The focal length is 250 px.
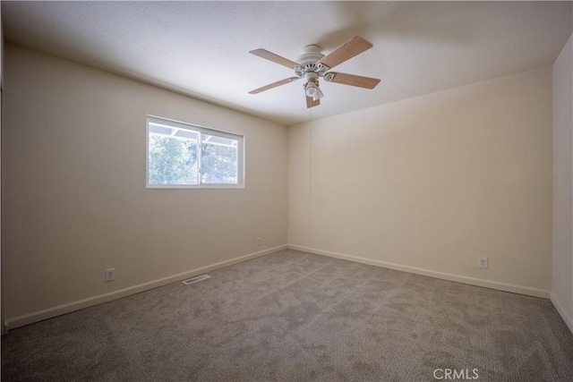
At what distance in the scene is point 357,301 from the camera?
8.32ft

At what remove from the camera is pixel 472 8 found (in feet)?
5.57

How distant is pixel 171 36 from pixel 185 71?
600mm

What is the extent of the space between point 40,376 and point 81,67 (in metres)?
2.54

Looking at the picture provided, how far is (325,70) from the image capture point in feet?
7.07

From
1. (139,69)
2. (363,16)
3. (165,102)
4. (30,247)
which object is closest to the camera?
(363,16)

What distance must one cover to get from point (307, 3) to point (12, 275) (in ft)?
10.3

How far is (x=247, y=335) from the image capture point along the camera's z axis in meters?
1.95

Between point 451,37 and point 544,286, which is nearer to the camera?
point 451,37

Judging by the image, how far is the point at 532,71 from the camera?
102 inches

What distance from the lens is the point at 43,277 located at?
2207 millimetres

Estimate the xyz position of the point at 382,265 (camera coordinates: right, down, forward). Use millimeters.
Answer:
(1396, 1078, 3621)

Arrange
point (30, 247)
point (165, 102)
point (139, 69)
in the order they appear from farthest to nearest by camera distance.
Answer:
point (165, 102), point (139, 69), point (30, 247)

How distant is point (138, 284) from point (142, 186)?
1.09m

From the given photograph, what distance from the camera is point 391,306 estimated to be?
7.92ft

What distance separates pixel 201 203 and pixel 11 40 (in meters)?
2.25

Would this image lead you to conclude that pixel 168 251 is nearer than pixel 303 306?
No

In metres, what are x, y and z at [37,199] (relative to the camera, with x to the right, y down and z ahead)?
(-2.18, 0.08, 2.18)

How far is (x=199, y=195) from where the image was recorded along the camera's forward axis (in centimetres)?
340

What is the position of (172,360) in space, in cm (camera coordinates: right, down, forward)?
(-77, 113, 167)

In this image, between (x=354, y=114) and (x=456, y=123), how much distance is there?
1379 mm

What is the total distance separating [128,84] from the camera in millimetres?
2738

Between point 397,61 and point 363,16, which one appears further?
point 397,61
